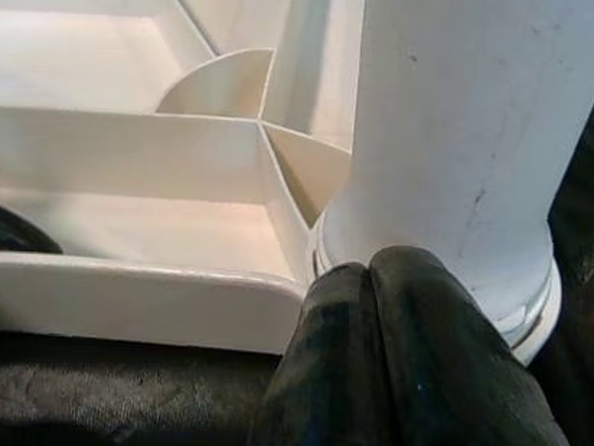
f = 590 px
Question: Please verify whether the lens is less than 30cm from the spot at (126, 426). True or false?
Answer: True.

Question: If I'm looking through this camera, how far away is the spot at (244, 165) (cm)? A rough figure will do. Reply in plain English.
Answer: From the lens, the spot at (244, 165) is about 18cm away.

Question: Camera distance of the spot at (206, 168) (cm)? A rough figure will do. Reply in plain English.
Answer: In camera coordinates, the spot at (206, 168) has a depth of 18cm.

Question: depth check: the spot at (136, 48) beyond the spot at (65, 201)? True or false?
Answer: True.

